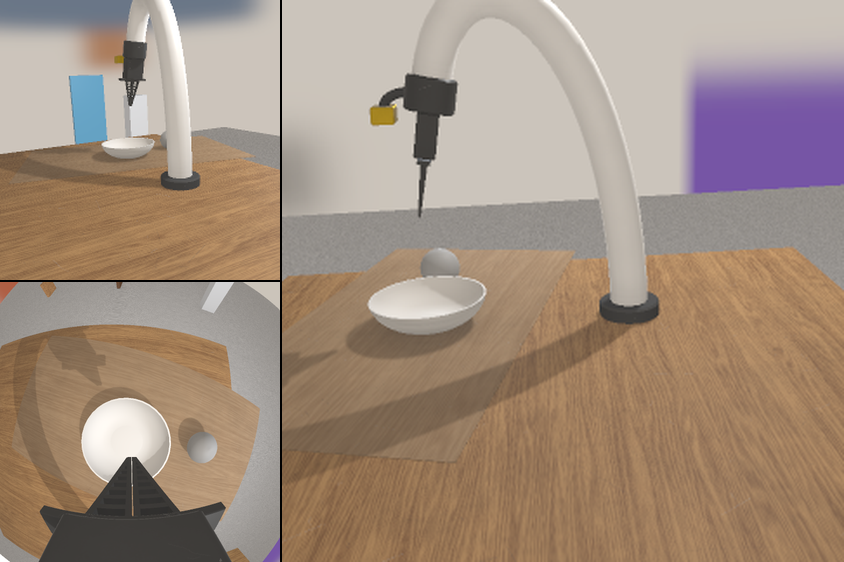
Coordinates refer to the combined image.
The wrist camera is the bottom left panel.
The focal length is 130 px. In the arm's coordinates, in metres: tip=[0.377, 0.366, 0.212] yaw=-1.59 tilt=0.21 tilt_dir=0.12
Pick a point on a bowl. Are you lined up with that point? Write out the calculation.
Bowl: at (125, 437)
Where the gripper would land: (133, 442)
Gap right in the picture ≈ -0.016 m
Gap up in the picture ≈ 0.011 m
Picture right, in the arm's axes = (cos(yaw), sin(yaw)) = (cos(-1.59), sin(-1.59)) = (-0.019, -1.000)
Picture up, in the arm's axes = (-sin(yaw), cos(yaw)) = (1.000, -0.019)
Move = gap right × picture right + gap up × picture up = -0.016 × (-0.019, -1.000) + 0.011 × (1.000, -0.019) = (0.011, 0.016) m
New position = tip + move = (0.377, 0.366) + (0.011, 0.016) = (0.388, 0.382) m
Length of the move = √(0.011² + 0.016²) = 0.019 m
Lined up (within 0.02 m)? 0.019 < 0.02, so yes
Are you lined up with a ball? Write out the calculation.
Ball: at (201, 447)
Where the gripper would land: (133, 442)
Gap right in the picture ≈ 0.129 m
Gap up in the picture ≈ -0.010 m
Picture right, in the arm's axes = (cos(yaw), sin(yaw)) = (cos(-1.59), sin(-1.59)) = (-0.019, -1.000)
Picture up, in the arm's axes = (-sin(yaw), cos(yaw)) = (1.000, -0.019)
Move = gap right × picture right + gap up × picture up = 0.129 × (-0.019, -1.000) + (-0.010) × (1.000, -0.019) = (-0.012, -0.129) m
New position = tip + move = (0.377, 0.366) + (-0.012, -0.129) = (0.365, 0.237) m
Length of the move = √((-0.012)² + (-0.129)²) = 0.130 m
Lined up (within 0.02 m)? 0.130 ≥ 0.02, so no
